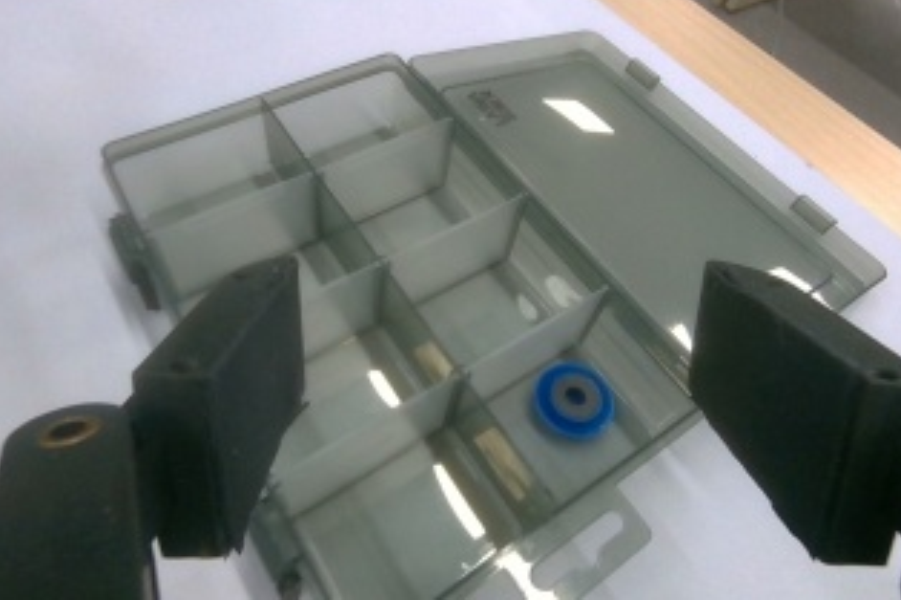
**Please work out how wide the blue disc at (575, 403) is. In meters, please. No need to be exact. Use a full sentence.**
The blue disc at (575, 403) is approximately 0.03 meters in width.

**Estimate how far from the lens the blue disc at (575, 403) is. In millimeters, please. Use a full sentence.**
The blue disc at (575, 403) has a depth from the camera of 229 millimeters.

